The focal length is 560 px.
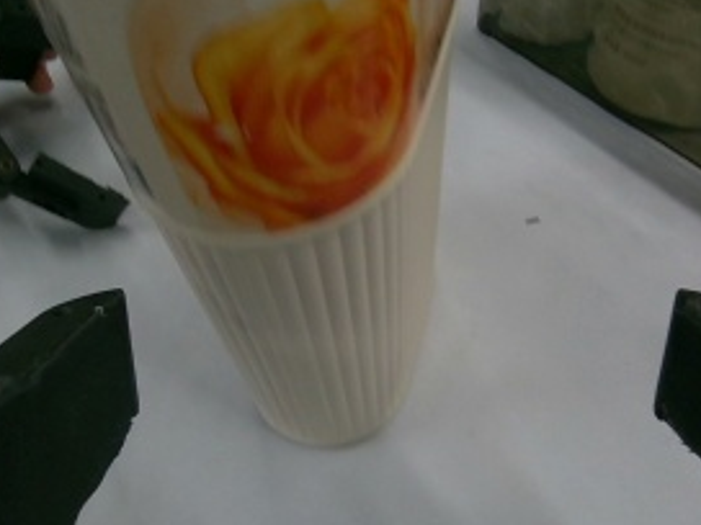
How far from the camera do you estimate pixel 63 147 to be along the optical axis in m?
0.287

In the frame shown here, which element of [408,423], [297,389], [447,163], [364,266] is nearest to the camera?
[364,266]

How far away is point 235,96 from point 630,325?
0.175 metres

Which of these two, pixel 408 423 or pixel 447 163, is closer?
pixel 408 423

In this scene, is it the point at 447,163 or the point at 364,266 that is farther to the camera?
the point at 447,163

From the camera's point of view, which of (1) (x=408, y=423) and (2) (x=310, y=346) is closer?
(2) (x=310, y=346)

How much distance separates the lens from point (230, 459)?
186 millimetres

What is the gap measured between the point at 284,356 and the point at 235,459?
0.064 metres

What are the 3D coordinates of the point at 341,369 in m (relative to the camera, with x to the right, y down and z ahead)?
(-0.002, 0.029, 0.151)

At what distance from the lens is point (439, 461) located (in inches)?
7.12

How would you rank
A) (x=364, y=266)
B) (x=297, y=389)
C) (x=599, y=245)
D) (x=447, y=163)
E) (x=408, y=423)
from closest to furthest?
(x=364, y=266), (x=297, y=389), (x=408, y=423), (x=599, y=245), (x=447, y=163)

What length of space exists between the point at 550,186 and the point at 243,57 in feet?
0.634

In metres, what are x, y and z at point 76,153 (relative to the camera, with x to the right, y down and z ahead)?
(-0.140, -0.056, 0.284)

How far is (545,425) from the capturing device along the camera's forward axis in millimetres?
185

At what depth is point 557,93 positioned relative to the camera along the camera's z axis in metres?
0.280

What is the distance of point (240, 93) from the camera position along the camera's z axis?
0.283ft

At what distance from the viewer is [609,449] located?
0.179 meters

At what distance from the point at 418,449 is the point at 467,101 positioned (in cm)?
17.7

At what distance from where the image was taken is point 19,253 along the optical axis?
0.248m

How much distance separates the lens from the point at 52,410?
0.219ft

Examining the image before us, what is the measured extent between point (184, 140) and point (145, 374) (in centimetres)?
14.0

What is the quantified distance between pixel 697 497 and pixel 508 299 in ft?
0.283

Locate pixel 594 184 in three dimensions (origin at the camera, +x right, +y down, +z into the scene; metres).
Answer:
(0.106, -0.034, 0.244)
